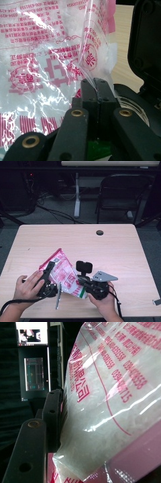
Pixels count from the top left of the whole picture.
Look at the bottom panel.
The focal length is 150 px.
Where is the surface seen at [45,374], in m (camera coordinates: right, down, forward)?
(-0.388, -0.319, 1.605)

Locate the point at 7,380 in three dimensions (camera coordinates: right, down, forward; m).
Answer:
(-0.923, -0.277, 1.771)

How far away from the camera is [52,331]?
155.6cm

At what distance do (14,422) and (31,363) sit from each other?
83.2 centimetres

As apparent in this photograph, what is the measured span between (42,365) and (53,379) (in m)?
0.200

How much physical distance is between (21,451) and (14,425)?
2022mm

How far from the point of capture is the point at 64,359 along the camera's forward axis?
122.7 centimetres

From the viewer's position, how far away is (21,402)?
1.831 meters

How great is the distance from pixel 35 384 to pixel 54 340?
0.531m

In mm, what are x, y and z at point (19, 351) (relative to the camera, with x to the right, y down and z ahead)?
(-678, -560, 1552)

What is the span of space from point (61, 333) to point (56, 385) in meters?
0.596

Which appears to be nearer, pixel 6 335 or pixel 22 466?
pixel 22 466

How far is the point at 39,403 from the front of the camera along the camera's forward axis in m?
1.654

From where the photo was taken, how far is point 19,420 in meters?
1.863

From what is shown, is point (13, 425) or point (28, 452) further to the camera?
point (13, 425)

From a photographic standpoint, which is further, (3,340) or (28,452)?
(3,340)

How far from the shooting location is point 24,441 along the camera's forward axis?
0.211 ft

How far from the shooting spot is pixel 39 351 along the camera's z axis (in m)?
1.565

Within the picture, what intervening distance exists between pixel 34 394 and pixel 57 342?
2.069 ft

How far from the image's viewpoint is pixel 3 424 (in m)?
1.851

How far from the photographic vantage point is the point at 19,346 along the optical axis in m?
1.543
